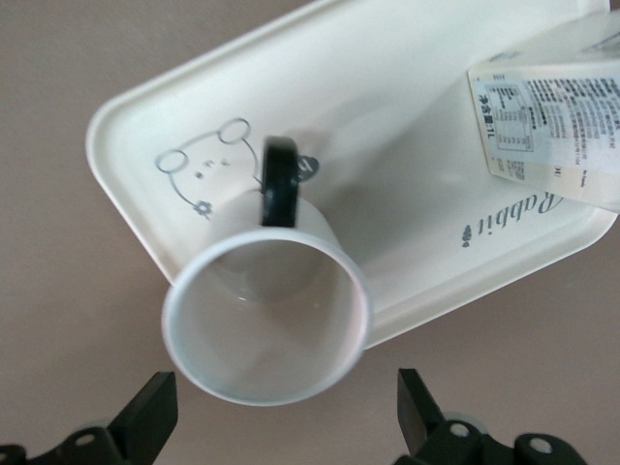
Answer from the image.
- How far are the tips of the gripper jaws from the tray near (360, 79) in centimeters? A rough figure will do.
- 17 cm
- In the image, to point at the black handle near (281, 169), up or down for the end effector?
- up
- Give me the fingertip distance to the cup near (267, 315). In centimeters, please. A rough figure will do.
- 9 cm
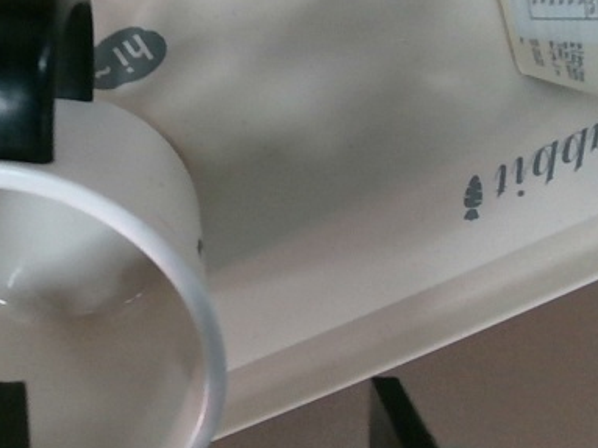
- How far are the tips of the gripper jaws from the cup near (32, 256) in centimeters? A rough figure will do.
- 7 cm
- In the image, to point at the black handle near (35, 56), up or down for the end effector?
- up
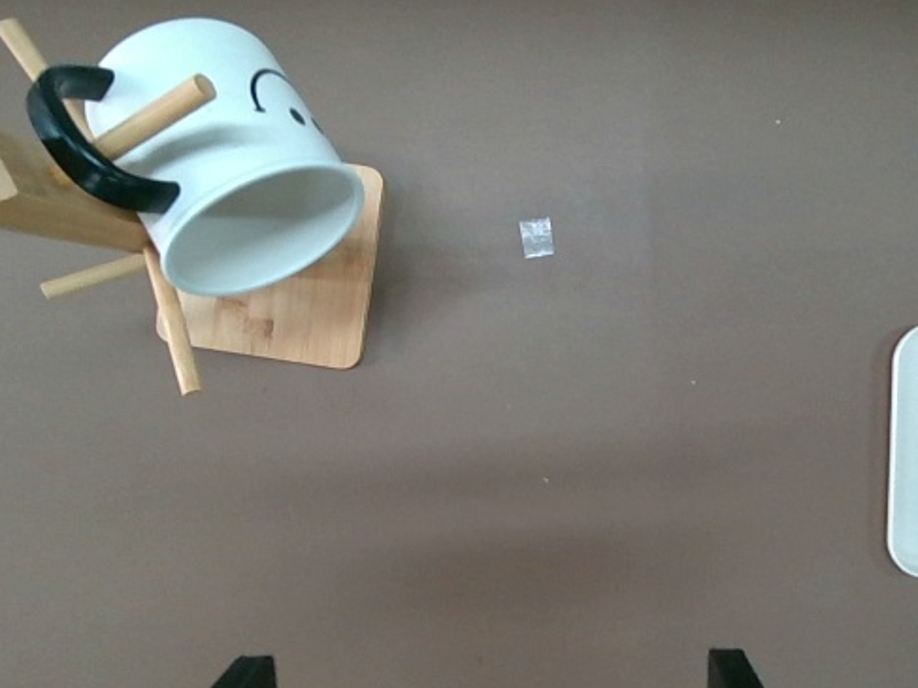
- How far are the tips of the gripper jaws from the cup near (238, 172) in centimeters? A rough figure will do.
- 23 cm
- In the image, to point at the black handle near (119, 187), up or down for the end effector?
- up
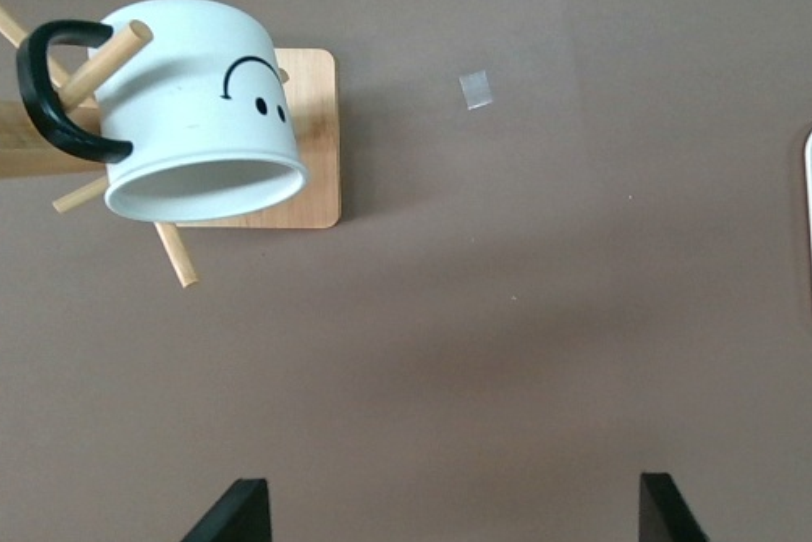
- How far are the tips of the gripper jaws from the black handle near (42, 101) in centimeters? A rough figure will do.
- 22 cm
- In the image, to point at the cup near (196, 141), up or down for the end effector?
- up
